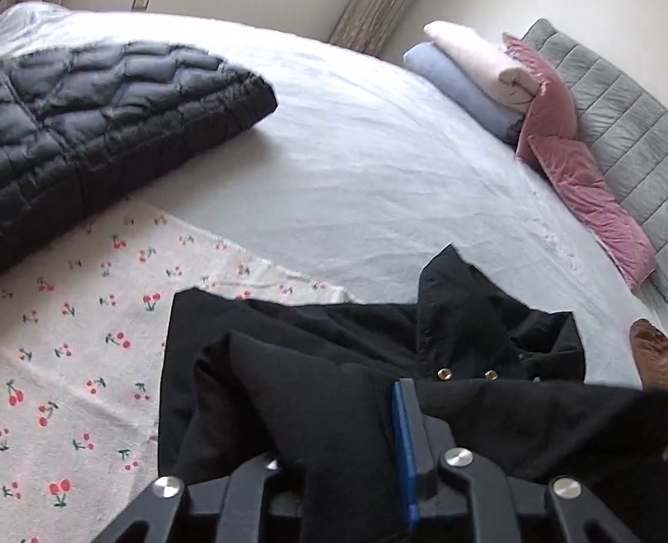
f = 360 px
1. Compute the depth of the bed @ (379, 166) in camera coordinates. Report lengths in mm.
Roughly 541 millimeters.
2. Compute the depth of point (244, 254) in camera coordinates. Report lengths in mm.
Roughly 305 millimeters.
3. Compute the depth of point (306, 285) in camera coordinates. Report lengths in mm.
Roughly 311 millimeters.
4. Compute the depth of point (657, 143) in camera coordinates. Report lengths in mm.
Roughly 1056 millimeters.
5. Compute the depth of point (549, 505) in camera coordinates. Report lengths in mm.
Roughly 58 millimeters.
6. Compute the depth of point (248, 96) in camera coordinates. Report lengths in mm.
Roughly 389 millimeters.
